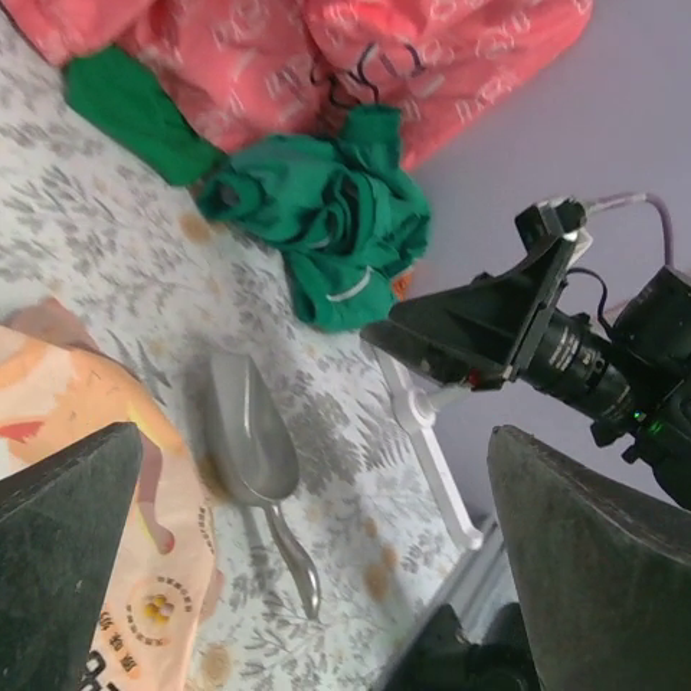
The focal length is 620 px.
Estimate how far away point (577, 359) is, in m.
0.431
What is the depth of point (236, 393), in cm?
54.9
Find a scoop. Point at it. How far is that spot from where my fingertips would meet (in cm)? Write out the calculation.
Where the fingertips would meet: at (313, 430), depth ≈ 14.9 cm
Scoop: at (245, 425), depth ≈ 54.8 cm
Ahead = object depth − fingertip depth = 54.8 − 14.9 = 39.9 cm
Right of the fingertips ≈ -6.6 cm
Down from the fingertips ≈ 4.6 cm
Distance = √(ahead² + right² + down²) = √(39.9² + (-6.6)² + 4.6²) = 40.7 cm
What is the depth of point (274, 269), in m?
0.723
